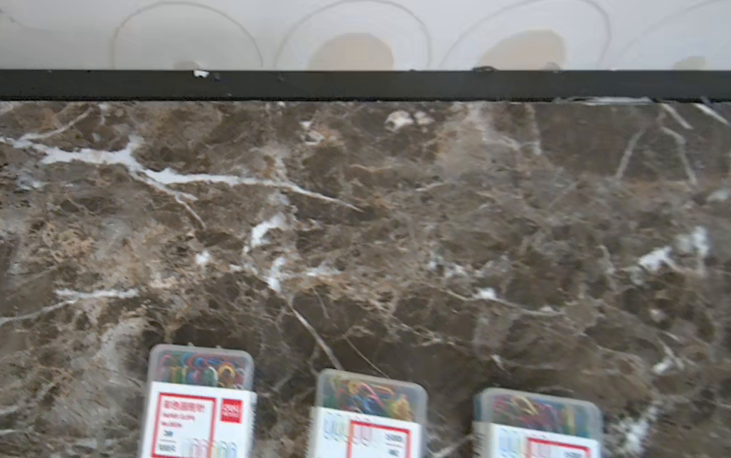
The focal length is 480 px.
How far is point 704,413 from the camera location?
0.287 metres

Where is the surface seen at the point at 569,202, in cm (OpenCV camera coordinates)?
(11.1, -1.3, 31.2)

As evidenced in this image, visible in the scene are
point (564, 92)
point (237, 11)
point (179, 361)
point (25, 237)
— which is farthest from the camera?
point (564, 92)

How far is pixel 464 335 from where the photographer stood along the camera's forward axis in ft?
0.901

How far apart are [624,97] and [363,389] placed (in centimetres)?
24.0

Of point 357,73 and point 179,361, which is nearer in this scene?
point 179,361

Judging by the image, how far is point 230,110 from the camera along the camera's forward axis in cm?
29.2

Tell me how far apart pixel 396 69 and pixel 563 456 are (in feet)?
0.767

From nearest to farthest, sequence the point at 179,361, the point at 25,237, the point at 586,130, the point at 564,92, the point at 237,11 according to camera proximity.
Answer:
the point at 179,361 < the point at 25,237 < the point at 237,11 < the point at 586,130 < the point at 564,92

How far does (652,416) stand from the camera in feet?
0.920

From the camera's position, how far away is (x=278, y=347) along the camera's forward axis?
252 mm

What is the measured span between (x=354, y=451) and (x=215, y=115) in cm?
19.6

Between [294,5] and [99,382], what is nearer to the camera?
[99,382]

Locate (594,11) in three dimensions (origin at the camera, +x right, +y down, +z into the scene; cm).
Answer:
(12.8, -11.9, 33.1)

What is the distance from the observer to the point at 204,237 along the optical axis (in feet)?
0.862

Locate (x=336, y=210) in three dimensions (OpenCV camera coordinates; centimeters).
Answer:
(-1.9, -1.0, 28.4)

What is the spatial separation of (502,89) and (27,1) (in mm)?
303

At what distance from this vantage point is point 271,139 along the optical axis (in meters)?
0.290

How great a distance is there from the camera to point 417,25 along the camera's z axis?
31.9 cm

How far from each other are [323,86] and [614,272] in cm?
19.9

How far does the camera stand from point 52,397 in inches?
8.61

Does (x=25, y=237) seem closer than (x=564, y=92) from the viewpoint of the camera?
Yes

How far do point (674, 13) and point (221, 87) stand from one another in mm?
276
